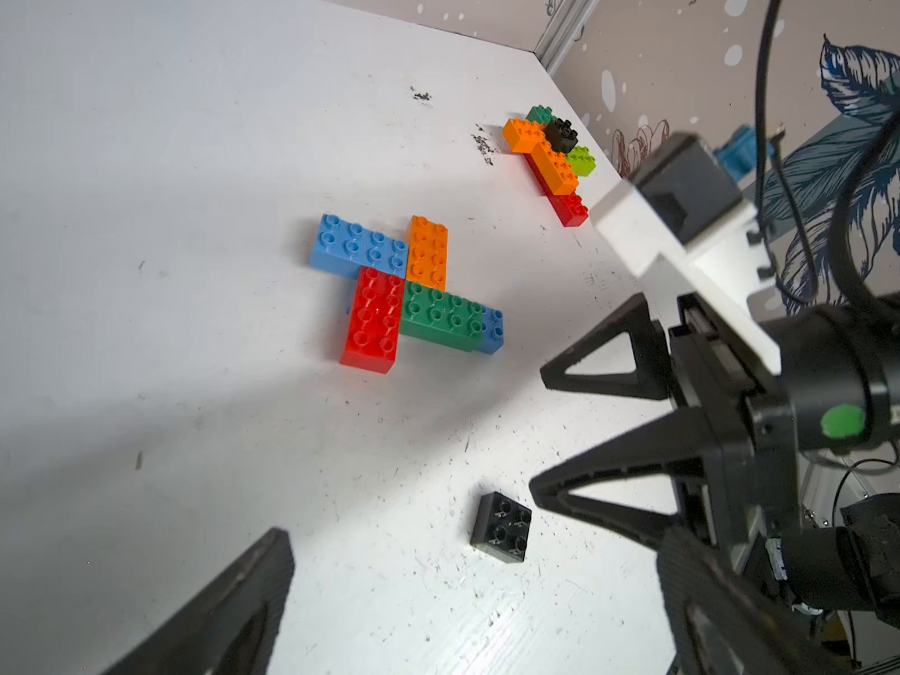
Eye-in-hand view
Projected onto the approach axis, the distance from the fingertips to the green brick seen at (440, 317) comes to 18.5 centimetres.
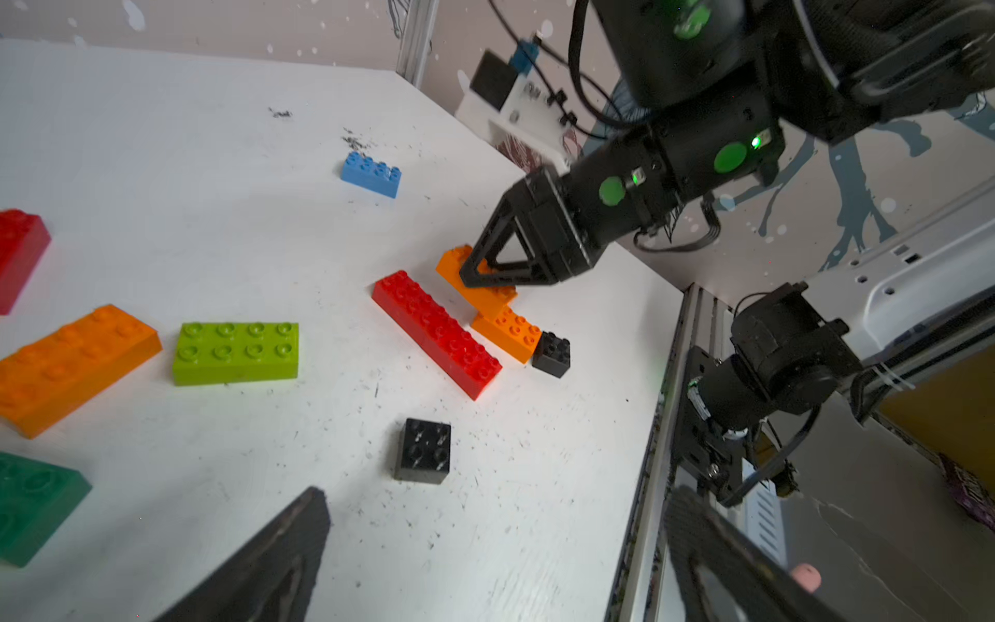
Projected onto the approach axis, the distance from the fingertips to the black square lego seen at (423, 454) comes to 9.4 centimetres.
